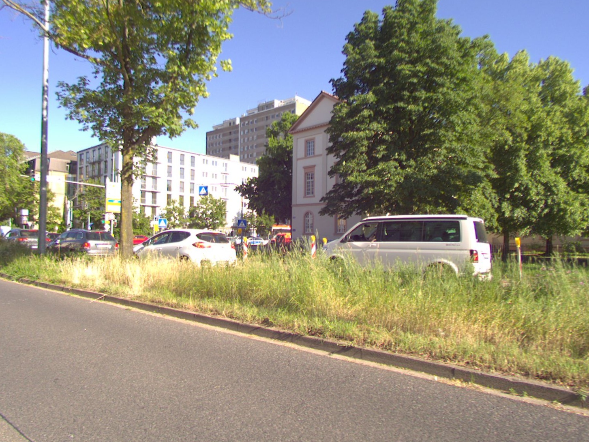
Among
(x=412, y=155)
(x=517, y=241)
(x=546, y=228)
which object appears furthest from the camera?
(x=546, y=228)

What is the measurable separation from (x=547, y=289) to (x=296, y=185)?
38746 mm

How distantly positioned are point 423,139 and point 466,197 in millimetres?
8542

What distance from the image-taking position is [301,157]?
142 ft

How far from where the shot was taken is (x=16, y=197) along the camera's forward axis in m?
68.7

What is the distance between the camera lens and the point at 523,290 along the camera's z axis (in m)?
5.10

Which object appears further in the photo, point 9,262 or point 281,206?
point 281,206

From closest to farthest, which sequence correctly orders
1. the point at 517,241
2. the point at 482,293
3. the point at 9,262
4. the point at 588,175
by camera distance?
the point at 482,293 → the point at 517,241 → the point at 9,262 → the point at 588,175

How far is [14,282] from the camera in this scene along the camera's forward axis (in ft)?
36.9

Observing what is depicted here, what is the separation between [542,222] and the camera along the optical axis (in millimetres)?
35454

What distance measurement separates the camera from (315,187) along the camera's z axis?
1646 inches

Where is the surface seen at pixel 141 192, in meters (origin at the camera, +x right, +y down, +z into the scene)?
(-28.78, -5.12, 73.87)

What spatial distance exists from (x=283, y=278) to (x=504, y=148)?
127ft

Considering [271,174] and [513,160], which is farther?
[271,174]

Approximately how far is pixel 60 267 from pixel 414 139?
22370mm

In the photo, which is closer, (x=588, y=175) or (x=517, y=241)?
(x=517, y=241)

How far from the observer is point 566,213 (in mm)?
34446

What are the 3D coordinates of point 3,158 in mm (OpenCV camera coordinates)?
(-56415, -11782, 73531)

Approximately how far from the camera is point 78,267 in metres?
10.6

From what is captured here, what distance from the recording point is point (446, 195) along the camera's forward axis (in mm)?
23384

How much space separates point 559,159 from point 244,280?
40635mm

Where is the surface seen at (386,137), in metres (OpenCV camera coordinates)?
(5.33, -4.80, 24.50)

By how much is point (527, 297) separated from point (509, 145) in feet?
117
